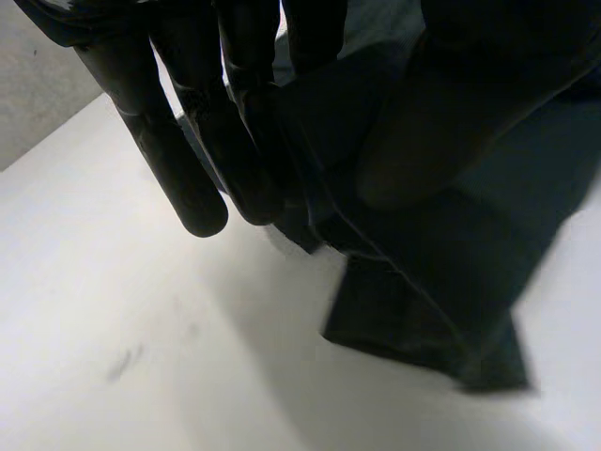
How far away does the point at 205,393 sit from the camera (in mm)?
195

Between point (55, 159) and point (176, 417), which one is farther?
point (55, 159)

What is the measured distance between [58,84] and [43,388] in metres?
0.56

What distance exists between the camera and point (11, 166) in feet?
1.97

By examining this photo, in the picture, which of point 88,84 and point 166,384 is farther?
point 88,84

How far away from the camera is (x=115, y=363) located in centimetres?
22.5

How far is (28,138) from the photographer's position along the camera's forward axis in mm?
614

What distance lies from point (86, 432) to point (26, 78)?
0.60 m

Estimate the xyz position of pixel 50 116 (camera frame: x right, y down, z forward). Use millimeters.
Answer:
(-425, -189, 617)

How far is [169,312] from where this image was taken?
0.777 ft

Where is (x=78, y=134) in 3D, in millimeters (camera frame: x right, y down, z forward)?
(-341, -144, 560)

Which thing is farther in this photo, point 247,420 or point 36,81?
point 36,81

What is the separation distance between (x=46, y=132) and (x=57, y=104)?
5.2cm

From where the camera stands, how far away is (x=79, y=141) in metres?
0.54

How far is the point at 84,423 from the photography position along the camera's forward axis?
8.11 inches

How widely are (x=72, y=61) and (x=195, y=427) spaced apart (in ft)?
2.13

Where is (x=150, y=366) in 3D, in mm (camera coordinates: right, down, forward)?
(-88, 81, 215)

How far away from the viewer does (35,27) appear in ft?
1.84

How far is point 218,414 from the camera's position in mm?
186

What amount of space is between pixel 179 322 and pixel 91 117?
50.0 centimetres

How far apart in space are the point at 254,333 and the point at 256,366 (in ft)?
0.06
